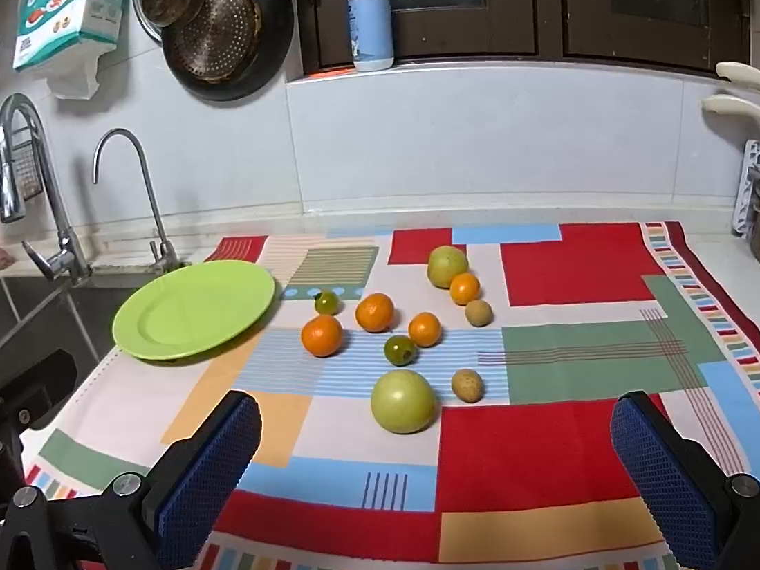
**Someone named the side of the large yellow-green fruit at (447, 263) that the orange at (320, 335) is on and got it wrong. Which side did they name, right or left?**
right

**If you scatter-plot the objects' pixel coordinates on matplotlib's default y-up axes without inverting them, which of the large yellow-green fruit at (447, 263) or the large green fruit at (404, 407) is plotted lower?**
the large yellow-green fruit

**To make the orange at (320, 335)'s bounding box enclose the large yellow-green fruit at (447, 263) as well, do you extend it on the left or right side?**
right

